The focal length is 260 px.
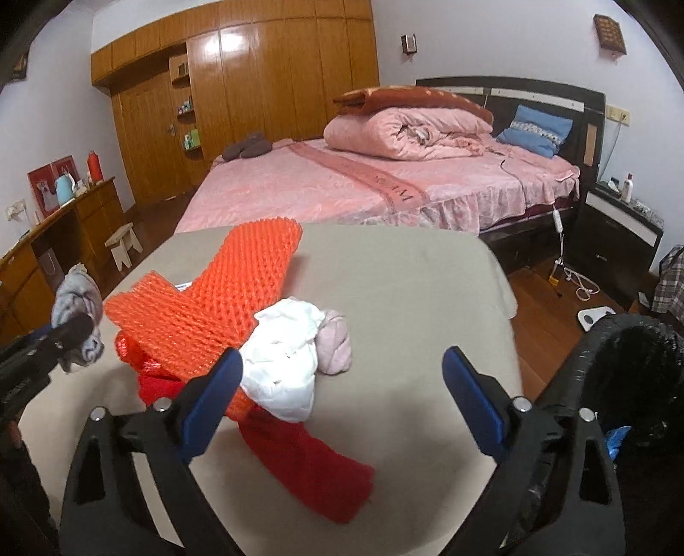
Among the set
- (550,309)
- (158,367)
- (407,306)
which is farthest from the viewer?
(550,309)

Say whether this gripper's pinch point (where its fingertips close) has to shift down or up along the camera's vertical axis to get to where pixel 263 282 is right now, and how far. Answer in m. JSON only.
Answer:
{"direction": "up", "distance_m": 0.035}

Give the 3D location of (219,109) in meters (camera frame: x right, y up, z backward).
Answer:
(-1.392, 1.925, -2.233)

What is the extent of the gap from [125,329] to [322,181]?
773 mm

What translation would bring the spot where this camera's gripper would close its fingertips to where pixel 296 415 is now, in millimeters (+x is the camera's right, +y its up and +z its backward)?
(-28, -42, -9)

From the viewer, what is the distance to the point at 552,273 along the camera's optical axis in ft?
3.151

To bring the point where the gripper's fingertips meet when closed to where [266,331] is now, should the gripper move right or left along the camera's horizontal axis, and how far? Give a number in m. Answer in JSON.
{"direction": "left", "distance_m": 0.050}

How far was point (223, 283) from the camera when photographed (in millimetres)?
220

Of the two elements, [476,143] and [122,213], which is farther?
[122,213]

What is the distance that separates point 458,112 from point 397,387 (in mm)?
1211

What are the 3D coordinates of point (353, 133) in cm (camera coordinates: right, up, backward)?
(4.5, 65.0, -102.5)

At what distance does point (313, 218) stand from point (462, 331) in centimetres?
48.1

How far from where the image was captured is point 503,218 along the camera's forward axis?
2.838 ft

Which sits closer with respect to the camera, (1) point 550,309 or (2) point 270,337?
(2) point 270,337

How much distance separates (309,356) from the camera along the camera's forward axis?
151 millimetres

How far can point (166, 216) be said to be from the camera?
7.766 feet

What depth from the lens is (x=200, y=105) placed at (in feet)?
6.941

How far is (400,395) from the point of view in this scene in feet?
0.565

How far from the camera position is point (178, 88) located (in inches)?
78.64

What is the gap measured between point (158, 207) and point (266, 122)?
181.4cm

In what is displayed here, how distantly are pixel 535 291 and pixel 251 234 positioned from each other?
3.839 feet

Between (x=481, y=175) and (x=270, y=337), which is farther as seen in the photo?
(x=481, y=175)

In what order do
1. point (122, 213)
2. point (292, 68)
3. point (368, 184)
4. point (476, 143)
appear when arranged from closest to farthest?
point (368, 184) < point (476, 143) < point (122, 213) < point (292, 68)

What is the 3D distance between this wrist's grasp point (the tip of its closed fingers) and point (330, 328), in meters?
0.052

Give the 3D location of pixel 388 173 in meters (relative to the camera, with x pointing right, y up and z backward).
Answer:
(0.154, 0.366, -0.829)

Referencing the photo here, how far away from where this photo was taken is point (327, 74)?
2418 mm

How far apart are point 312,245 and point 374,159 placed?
801 millimetres
